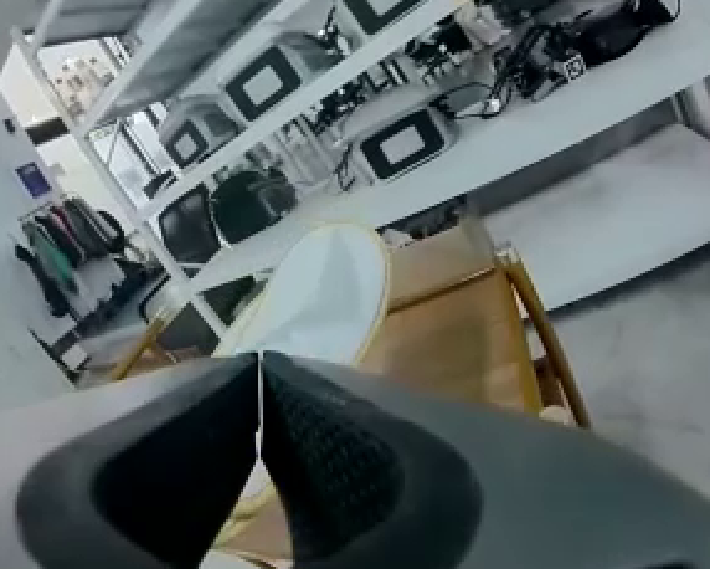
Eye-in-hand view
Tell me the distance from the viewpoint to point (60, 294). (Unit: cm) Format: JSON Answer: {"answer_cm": 342.0}
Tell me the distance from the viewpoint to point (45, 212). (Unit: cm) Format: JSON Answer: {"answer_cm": 331.0}
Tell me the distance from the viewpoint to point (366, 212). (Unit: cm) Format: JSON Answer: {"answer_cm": 114.8}
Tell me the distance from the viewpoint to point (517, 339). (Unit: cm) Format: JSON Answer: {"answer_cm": 41.9}
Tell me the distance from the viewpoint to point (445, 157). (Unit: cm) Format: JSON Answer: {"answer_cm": 110.1}
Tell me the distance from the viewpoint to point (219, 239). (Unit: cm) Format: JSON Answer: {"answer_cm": 178.6}
